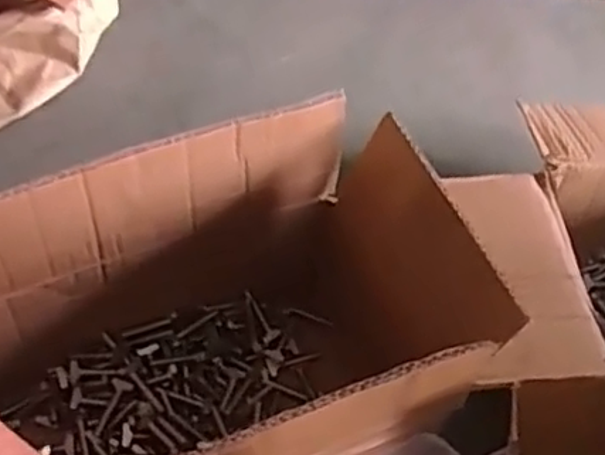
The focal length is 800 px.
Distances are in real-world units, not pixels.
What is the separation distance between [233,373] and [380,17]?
59.2 centimetres

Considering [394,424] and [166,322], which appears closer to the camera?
[394,424]

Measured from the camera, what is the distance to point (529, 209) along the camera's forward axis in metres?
0.71

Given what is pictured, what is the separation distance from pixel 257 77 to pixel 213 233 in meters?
0.43

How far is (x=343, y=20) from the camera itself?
3.682 ft

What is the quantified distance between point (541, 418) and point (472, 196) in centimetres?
23.9

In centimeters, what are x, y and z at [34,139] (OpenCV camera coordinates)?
(-32.2, -10.4, 97.6)

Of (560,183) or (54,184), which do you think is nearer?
(54,184)

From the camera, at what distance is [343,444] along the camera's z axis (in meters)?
0.55

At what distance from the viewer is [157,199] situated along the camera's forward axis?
61.3 cm

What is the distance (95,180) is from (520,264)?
355mm

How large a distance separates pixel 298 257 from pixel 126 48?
1.451 ft

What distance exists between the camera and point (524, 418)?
0.58m

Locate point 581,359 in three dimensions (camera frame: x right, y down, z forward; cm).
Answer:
(21.3, 10.0, 59.8)

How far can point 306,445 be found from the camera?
0.52m

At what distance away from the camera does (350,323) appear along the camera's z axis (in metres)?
0.78

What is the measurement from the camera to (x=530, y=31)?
3.510ft

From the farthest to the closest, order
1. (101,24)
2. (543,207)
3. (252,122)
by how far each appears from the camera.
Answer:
(101,24) > (543,207) > (252,122)

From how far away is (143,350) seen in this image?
742 mm

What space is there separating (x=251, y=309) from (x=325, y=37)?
0.47 meters

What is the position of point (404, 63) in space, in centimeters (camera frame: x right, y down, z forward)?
(13.4, -21.3, 106.2)

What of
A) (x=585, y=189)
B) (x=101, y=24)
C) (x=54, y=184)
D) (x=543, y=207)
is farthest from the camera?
(x=101, y=24)
